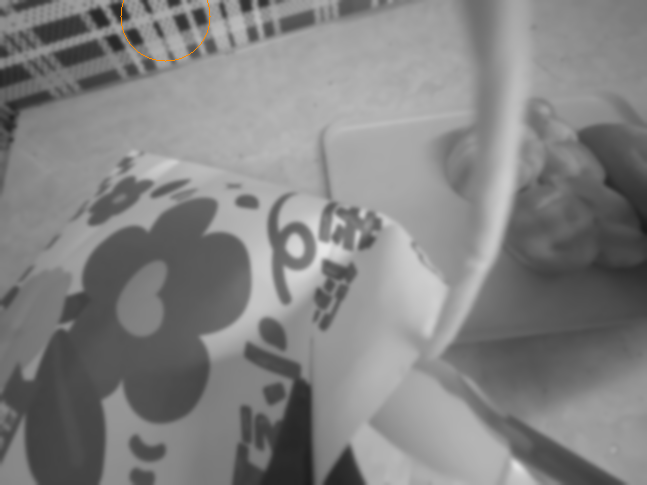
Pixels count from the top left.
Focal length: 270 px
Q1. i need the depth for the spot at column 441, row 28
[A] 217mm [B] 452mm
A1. B

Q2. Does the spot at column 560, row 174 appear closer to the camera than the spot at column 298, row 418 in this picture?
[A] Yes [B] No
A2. B

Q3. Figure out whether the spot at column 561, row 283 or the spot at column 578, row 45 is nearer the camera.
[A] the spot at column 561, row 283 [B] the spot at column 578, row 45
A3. A

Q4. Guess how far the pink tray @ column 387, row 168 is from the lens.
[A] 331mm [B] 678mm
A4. A

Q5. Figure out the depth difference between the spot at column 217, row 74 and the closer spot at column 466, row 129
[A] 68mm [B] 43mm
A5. A

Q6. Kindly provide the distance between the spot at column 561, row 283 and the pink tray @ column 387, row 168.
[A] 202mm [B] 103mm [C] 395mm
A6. A

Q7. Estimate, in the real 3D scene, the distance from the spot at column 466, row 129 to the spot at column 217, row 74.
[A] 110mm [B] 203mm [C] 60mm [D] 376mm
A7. D

